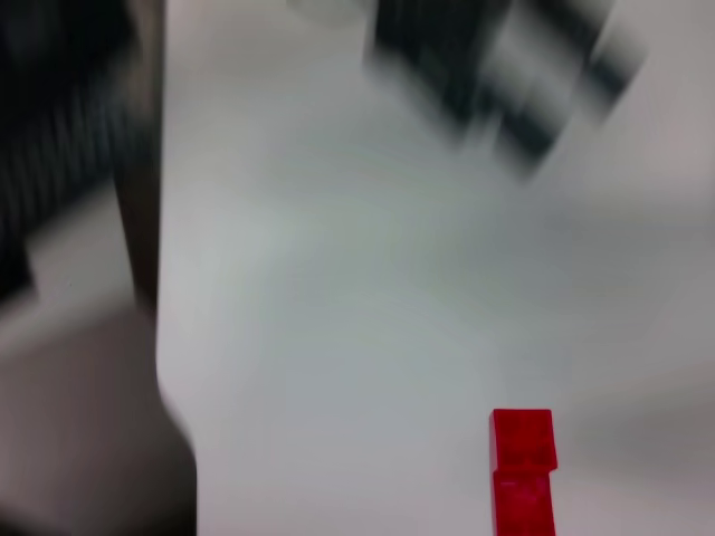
In this picture, how far from the camera is the surface at (442, 198)? (Unit: centimetres) No need to be exact. Answer: ~41 cm.
depth of the surface at (512, 65)
(Unit: centimetres) No need to be exact. Answer: ~45 cm.
Checking: how far is the surface at (306, 69) from my camera right now? (Unit: centimetres) No need to be exact. Answer: ~48 cm.
Based on this photo, what's the distance between the surface at (283, 278) and the surface at (496, 232)? (Unit: centimetres) No need to be exact. Answer: ~13 cm.
Camera distance of the surface at (694, 246)? (Unit: centimetres) No need to be exact. Answer: ~36 cm.
Tell me the distance from the viewpoint to the surface at (283, 278). (Unit: centimetres) No need to be exact. Answer: ~40 cm.
